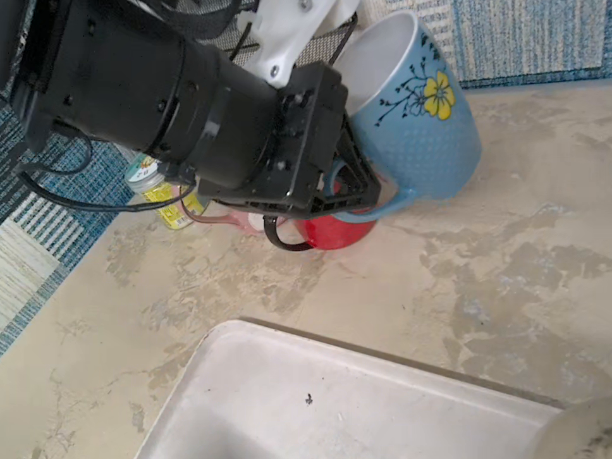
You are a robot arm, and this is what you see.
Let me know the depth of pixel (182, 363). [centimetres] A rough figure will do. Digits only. 41
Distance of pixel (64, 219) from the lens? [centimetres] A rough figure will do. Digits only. 68
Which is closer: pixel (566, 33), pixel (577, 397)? pixel (577, 397)
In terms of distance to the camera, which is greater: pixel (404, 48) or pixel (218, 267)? pixel (218, 267)
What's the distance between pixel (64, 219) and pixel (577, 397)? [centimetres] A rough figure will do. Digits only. 71
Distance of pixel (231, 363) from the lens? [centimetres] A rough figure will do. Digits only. 38
